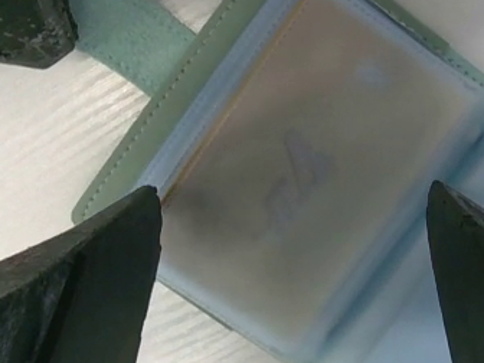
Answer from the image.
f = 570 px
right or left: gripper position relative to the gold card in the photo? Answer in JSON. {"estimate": "left"}
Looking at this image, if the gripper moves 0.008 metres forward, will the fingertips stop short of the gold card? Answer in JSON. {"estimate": true}
